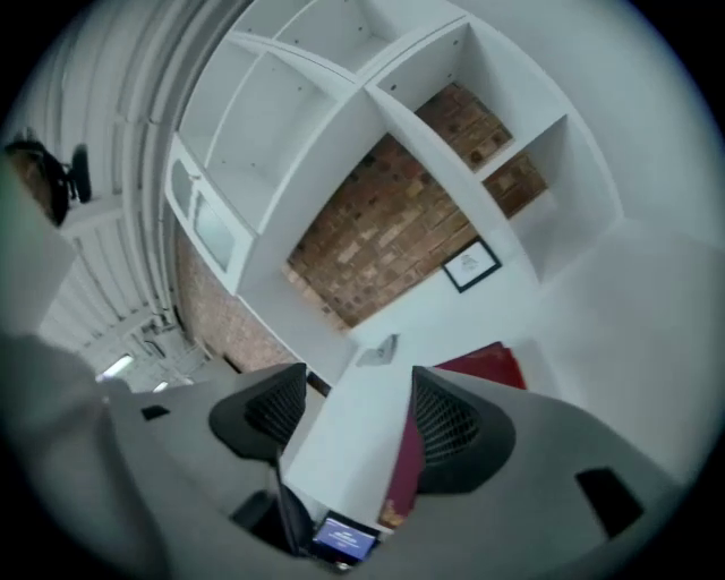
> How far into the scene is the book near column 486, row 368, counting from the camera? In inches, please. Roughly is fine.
7 in.
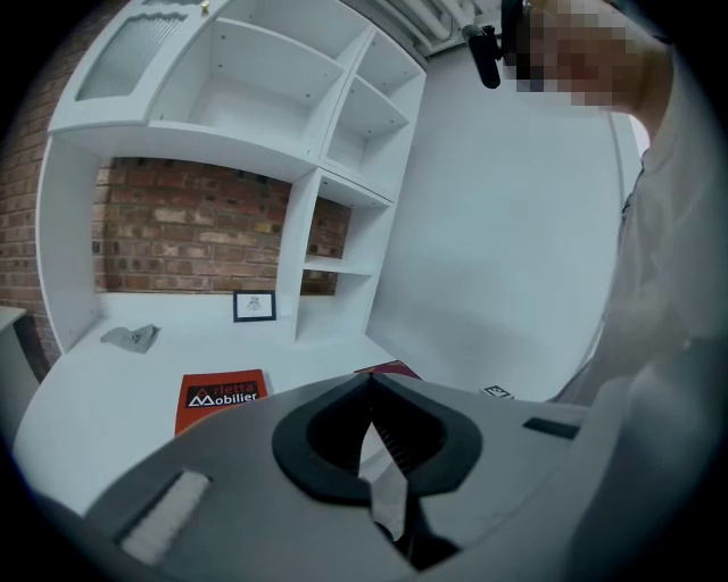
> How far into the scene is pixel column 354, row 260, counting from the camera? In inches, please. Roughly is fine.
27 in.
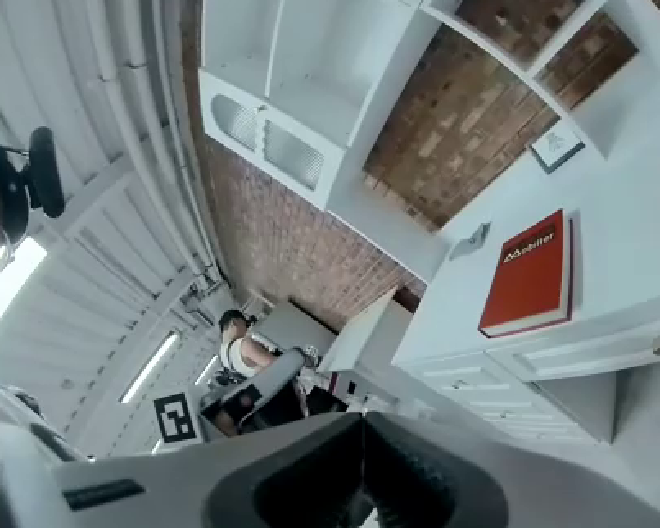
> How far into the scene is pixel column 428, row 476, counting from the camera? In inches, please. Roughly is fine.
2 in.
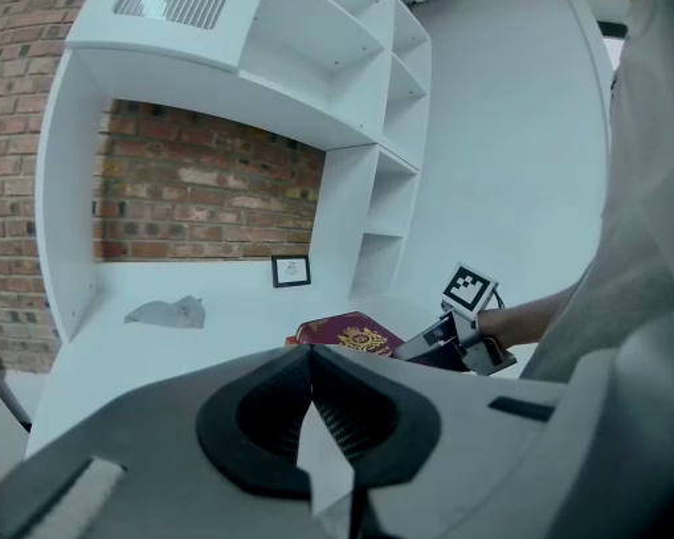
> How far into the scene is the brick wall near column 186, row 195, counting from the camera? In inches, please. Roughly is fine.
18 in.
